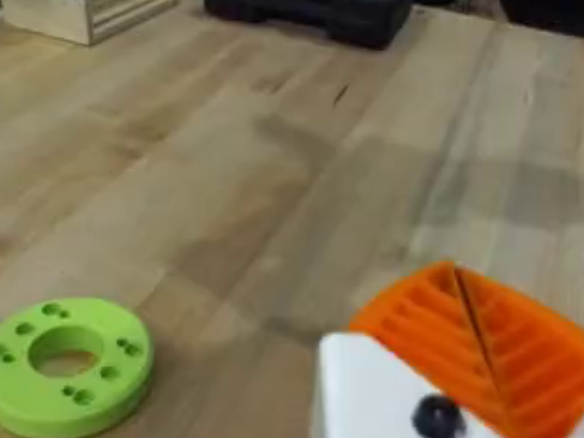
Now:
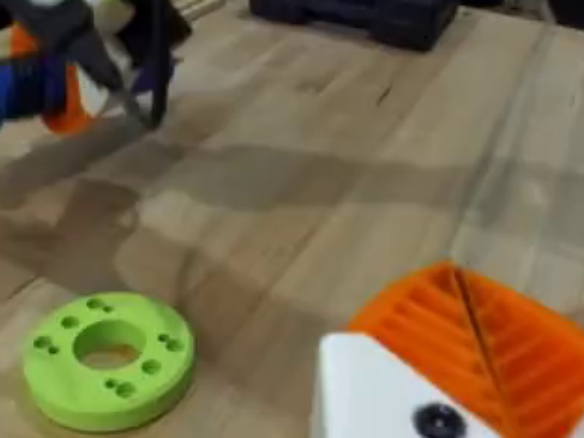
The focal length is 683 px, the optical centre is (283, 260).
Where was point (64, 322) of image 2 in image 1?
[19, 329]
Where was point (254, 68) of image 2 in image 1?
[210, 67]
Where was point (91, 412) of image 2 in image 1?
[48, 421]
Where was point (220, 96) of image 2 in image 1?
[176, 96]
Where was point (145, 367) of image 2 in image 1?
[103, 373]
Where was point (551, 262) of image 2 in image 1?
[507, 256]
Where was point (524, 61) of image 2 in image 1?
[478, 58]
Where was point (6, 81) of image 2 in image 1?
moved
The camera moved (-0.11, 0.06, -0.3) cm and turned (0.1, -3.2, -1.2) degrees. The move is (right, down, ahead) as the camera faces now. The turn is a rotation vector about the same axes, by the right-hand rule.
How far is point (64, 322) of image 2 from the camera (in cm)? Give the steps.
In image 1: (19, 329)
Lens distortion: small
With the camera's turn undone = (19, 329) rotated by (-0.1, 3.2, 1.2) degrees = (61, 324)
Parallax in x = 61 − 64 = -3 px, too small to triangulate
Depth ≈ 38.0 cm
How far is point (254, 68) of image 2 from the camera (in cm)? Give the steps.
In image 1: (210, 67)
Lens distortion: small
With the camera's turn undone = (210, 67) rotated by (-0.1, 3.2, 1.2) degrees = (252, 68)
Parallax in x = 252 − 254 = -2 px, too small to triangulate
Depth ≈ 71.9 cm
